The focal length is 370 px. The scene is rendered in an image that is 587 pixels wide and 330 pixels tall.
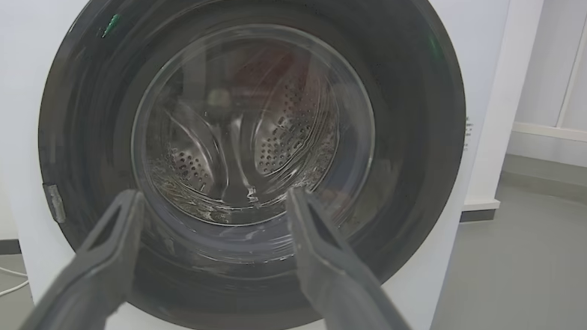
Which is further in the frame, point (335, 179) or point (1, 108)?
point (335, 179)

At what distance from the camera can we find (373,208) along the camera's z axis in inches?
19.93

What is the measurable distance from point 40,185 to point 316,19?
1.194 ft

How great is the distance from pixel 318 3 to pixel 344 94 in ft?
0.42

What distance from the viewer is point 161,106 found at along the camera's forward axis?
0.43 meters

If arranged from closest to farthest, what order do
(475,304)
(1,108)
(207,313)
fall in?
(1,108)
(207,313)
(475,304)

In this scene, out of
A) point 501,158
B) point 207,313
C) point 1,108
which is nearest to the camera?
point 1,108

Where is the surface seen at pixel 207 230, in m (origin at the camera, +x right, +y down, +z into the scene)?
(-0.123, 0.095, 0.518)

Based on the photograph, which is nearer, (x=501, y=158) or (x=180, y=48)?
(x=180, y=48)

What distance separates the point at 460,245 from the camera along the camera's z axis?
1219 millimetres

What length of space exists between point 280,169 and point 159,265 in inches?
8.35

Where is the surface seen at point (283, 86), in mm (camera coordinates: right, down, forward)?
(-14, -99, 479)

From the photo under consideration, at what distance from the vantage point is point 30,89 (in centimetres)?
35.3

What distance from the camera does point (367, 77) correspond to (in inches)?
17.60

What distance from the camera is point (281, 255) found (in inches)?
20.50

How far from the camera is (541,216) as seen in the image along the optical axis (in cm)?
143.9

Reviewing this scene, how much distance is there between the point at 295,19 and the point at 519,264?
1063 mm

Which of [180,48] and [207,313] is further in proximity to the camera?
[207,313]

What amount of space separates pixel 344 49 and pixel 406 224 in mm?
237

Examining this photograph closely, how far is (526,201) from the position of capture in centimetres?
155.1

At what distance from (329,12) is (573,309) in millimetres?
991

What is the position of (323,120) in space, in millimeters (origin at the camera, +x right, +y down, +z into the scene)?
(37, -59, 515)

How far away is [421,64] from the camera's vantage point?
43.6 cm
